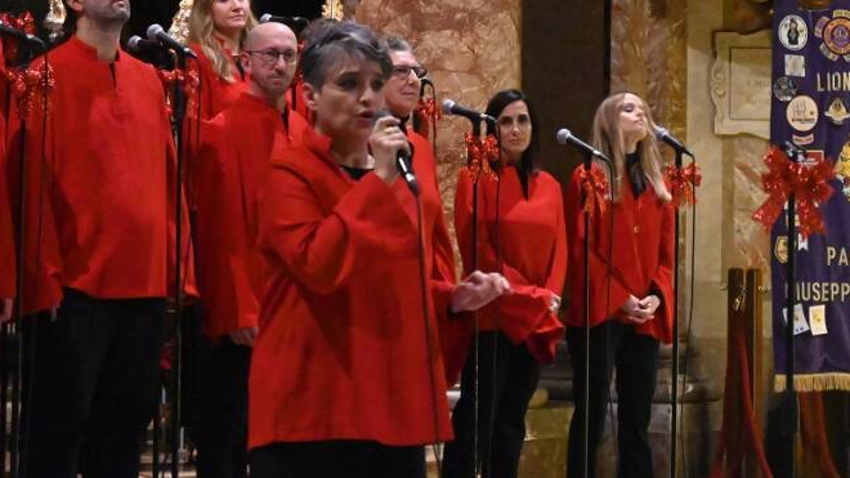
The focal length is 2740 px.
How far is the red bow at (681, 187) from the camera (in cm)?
965.0
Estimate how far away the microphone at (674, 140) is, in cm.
965.0
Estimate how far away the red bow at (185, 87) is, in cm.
815.0
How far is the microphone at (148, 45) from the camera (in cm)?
910.0
